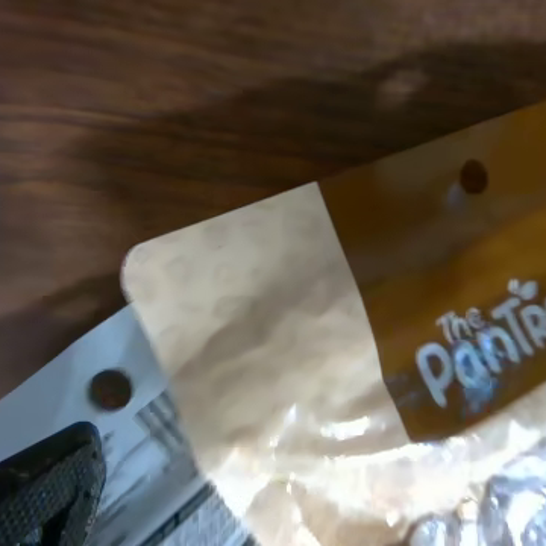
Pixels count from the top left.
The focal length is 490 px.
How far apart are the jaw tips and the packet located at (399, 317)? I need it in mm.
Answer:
About 33 millimetres from the packet located at (399, 317).
